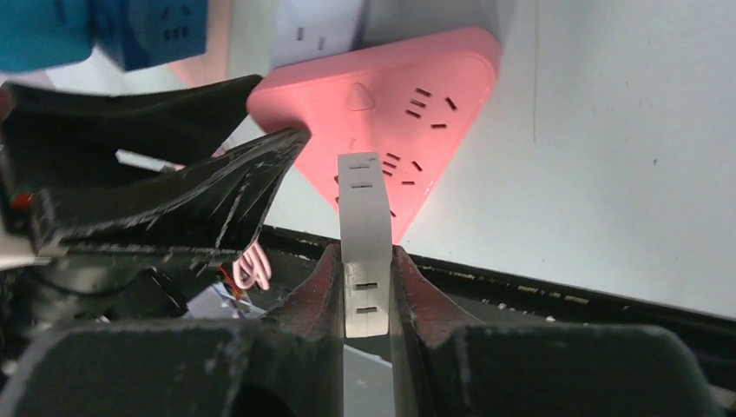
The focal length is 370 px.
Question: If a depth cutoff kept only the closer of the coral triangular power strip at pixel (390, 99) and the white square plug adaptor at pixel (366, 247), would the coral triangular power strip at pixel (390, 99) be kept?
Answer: no

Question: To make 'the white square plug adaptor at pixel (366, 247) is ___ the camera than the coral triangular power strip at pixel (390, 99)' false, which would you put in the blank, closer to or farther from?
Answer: farther from

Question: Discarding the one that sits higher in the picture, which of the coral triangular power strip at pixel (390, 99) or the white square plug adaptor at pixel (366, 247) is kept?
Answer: the white square plug adaptor

